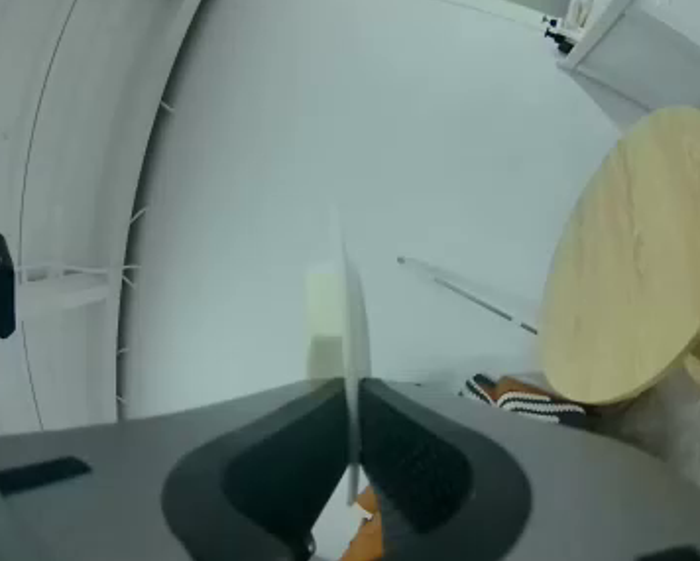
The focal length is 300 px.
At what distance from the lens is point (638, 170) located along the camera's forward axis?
0.394 metres

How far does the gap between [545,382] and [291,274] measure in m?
1.220

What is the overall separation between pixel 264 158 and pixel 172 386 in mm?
1621

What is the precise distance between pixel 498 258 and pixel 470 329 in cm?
31.1

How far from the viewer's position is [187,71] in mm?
1327

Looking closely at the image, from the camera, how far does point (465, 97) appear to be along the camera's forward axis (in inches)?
38.24

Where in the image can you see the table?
(651, 258)

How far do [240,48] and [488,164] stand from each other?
1.347m

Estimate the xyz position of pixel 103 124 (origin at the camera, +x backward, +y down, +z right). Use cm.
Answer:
(-121.8, -79.1, -136.0)

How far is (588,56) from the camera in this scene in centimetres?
68.1

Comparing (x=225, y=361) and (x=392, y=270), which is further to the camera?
(x=225, y=361)

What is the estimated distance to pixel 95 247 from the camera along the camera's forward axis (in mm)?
1489

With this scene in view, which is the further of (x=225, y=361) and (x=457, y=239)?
(x=225, y=361)

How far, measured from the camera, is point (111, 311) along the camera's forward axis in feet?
5.444

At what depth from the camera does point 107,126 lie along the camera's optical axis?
1.246m

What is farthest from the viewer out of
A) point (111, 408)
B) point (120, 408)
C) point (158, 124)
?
point (120, 408)

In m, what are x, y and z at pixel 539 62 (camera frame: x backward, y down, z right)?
(-0.841, -0.836, 0.745)

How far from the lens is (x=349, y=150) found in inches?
45.74

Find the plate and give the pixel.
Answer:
(349, 308)
